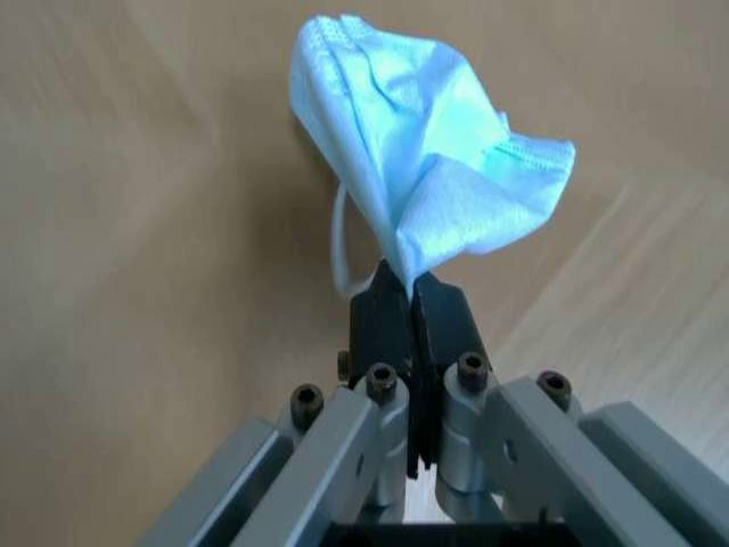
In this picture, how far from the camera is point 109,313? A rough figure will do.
180 millimetres.
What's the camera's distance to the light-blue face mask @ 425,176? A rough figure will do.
122 millimetres.
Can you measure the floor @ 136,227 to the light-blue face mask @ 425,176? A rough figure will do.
151 millimetres.
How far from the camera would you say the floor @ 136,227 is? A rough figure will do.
186 millimetres.
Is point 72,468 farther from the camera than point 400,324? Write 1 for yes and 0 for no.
1
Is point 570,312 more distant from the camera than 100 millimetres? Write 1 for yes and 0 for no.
1
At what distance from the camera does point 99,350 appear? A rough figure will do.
177 millimetres.
